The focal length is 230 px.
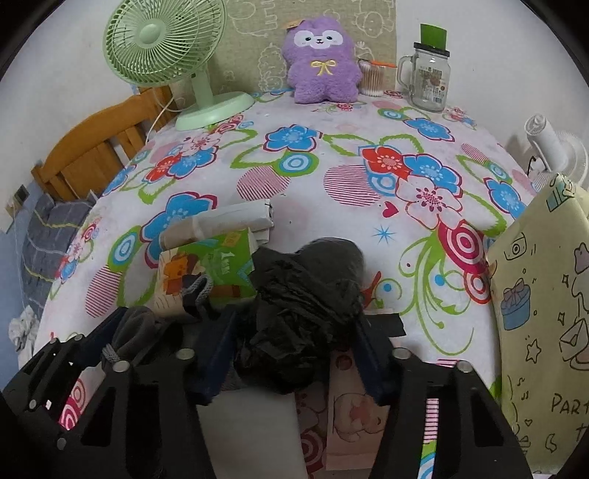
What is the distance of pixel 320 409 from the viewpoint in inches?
3.96

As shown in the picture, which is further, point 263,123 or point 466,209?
point 263,123

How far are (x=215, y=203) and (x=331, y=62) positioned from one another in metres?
0.331

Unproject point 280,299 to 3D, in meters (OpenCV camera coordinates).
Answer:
(-0.005, 0.021, 0.099)

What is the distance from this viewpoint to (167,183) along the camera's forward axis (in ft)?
0.803

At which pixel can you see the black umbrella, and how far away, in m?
(306,294), 0.099 m

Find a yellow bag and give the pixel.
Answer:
[545,313]

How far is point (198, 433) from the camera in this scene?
0.147 feet

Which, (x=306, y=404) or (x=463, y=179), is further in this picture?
(x=463, y=179)

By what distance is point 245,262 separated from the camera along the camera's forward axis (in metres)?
0.132

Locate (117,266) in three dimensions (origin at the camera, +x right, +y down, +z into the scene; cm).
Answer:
(-17.5, 1.4, 17.7)

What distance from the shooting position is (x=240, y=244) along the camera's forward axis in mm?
141

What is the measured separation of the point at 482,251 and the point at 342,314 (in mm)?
147

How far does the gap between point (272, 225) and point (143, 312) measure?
0.358ft

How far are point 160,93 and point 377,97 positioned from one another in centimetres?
50.8

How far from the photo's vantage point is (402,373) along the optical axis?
0.206 feet

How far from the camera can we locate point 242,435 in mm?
94

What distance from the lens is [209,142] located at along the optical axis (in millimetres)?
296

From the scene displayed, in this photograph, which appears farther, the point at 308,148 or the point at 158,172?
the point at 158,172
